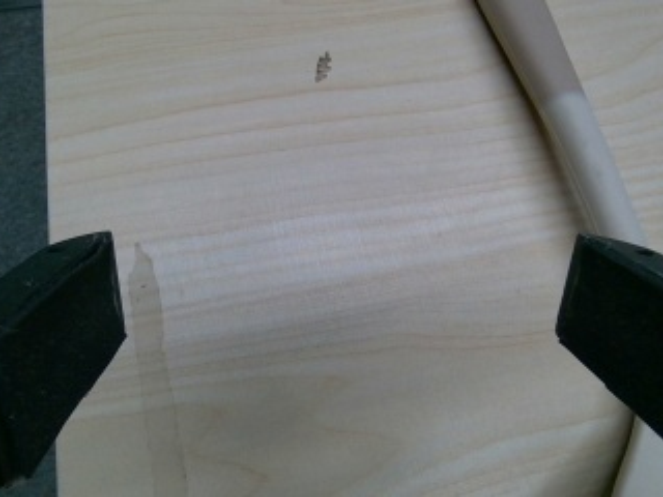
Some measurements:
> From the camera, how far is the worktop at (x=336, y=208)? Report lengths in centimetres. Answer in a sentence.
In this image, the depth of the worktop at (x=336, y=208) is roughly 16.4 cm.
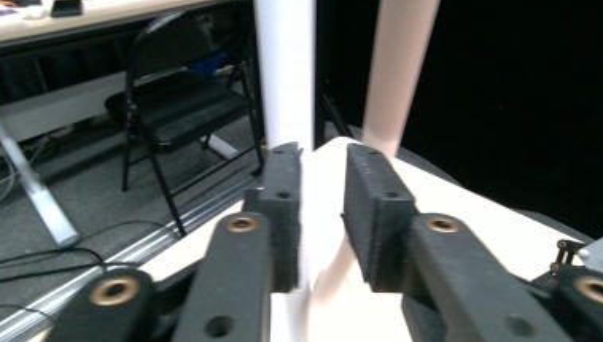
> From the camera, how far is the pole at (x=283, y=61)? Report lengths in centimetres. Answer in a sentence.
In this image, the depth of the pole at (x=283, y=61) is roughly 11.7 cm.
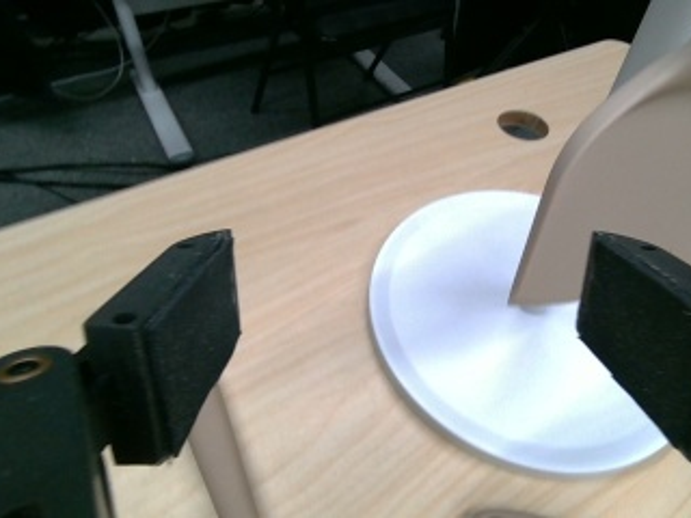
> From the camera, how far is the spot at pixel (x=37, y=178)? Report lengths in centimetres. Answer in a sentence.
In this image, the depth of the spot at pixel (x=37, y=178) is roughly 132.1 cm.
